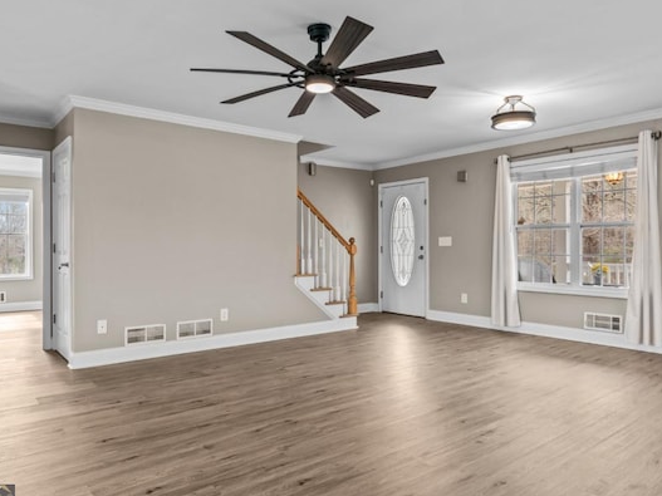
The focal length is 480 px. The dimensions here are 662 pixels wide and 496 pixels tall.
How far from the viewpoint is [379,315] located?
7.92m

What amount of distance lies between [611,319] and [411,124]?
127 inches

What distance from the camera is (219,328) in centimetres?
551

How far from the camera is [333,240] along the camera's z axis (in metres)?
7.50

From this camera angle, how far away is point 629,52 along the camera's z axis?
348cm

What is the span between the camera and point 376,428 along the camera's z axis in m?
3.04

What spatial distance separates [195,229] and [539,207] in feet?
14.3

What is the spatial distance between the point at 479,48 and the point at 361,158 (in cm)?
449

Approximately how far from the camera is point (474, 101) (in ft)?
15.3

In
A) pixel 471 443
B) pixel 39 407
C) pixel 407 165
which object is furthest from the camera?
pixel 407 165

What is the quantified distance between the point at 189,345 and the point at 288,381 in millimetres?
1629

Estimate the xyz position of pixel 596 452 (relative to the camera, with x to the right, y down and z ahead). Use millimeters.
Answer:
(1491, 1151, 2676)

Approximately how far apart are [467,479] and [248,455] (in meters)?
1.18

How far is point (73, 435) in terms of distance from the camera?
296 cm

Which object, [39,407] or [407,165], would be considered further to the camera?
[407,165]

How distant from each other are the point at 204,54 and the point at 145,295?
264 cm

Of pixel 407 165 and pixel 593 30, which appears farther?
pixel 407 165

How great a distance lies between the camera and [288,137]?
19.9ft

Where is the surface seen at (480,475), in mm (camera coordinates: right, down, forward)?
(762, 1157, 2431)

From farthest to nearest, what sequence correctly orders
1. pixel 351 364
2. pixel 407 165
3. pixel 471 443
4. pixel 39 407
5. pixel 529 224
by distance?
pixel 407 165
pixel 529 224
pixel 351 364
pixel 39 407
pixel 471 443

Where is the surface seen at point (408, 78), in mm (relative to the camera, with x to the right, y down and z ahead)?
(660, -1436, 4012)

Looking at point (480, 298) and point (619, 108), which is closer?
point (619, 108)

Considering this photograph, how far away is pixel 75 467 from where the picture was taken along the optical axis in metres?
2.53
